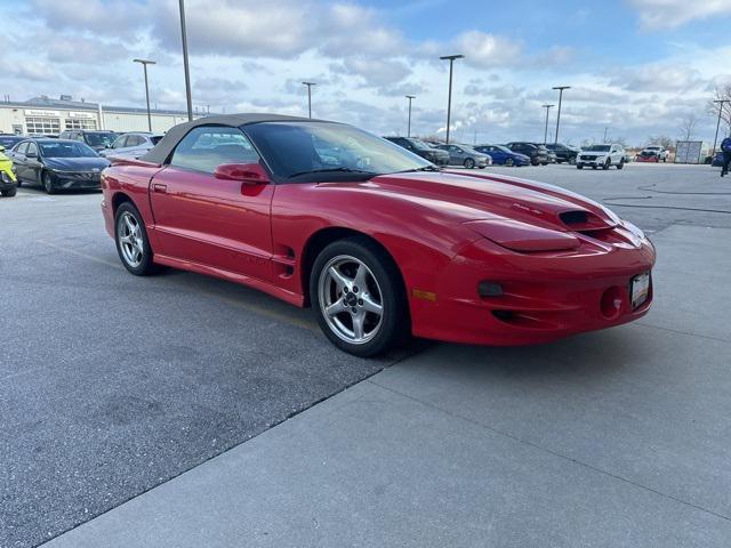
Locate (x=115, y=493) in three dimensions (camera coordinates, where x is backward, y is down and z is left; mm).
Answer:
(-2043, 800, 908)

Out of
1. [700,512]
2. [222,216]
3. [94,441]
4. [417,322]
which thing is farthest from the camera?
[222,216]

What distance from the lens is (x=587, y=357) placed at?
10.8 feet

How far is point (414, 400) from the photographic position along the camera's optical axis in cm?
278

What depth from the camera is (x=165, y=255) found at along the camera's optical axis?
463 centimetres

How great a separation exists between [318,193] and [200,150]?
4.87 ft

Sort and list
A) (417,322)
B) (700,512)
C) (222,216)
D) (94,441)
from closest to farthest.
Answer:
(700,512), (94,441), (417,322), (222,216)

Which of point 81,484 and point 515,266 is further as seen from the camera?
point 515,266

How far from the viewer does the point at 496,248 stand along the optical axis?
108 inches

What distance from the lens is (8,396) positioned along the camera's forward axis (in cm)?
276

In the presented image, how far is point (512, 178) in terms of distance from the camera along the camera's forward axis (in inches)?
161

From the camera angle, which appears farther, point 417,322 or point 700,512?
point 417,322

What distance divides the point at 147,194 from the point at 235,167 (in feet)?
4.57

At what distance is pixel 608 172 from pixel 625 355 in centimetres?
2642

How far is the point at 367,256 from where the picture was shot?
3.07 m

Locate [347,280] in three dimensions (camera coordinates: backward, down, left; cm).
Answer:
(-327, 4, 10)

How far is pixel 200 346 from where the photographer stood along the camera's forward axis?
3.44 meters

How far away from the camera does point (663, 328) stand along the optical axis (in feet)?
12.5

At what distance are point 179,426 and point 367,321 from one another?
1.23 meters

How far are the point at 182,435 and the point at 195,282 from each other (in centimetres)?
265

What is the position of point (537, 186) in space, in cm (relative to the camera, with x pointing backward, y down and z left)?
(-390, -61, -119)

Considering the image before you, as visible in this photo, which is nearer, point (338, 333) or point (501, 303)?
point (501, 303)

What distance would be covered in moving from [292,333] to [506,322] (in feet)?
4.83
